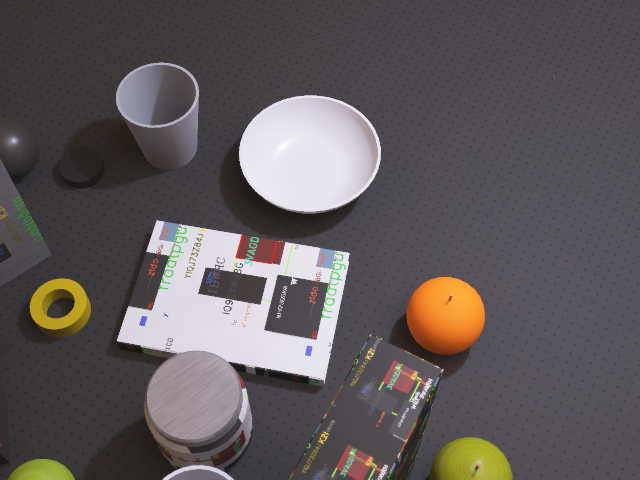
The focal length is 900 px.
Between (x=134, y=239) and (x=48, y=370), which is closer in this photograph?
(x=48, y=370)

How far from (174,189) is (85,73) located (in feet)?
0.652

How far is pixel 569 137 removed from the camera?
1.002m

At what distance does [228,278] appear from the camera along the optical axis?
89.4 cm

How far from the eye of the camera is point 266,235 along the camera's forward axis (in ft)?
3.082

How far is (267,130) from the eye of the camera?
3.215 ft

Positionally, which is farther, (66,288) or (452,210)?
(452,210)

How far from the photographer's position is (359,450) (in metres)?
0.544

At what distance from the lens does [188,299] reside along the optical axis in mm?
882

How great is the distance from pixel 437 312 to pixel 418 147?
0.790ft

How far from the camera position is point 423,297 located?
32.88 inches

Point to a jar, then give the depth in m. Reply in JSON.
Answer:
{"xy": [199, 411], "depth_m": 0.745}

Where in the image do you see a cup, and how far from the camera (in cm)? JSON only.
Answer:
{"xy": [161, 105], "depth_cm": 97.9}

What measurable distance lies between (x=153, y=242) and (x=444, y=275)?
0.297 metres

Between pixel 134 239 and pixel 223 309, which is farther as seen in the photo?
pixel 134 239

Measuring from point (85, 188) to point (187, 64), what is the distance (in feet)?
0.651

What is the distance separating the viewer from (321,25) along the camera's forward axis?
1085 millimetres

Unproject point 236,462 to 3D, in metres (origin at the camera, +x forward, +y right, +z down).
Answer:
(0.814, -0.075, 0.201)

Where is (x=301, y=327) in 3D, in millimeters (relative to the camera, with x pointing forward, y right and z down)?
(867, -18, 84)
